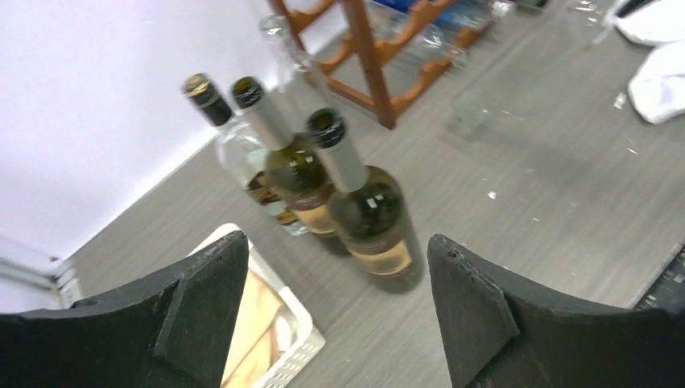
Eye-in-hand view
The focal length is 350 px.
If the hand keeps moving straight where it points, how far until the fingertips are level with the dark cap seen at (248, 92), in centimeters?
16.3 centimeters
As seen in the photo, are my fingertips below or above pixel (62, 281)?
above
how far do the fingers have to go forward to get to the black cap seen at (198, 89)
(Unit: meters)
0.210 meters
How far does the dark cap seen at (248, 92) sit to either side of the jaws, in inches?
left 2.9 inches
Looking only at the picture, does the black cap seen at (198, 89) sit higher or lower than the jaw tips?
higher
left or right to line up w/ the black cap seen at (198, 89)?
left
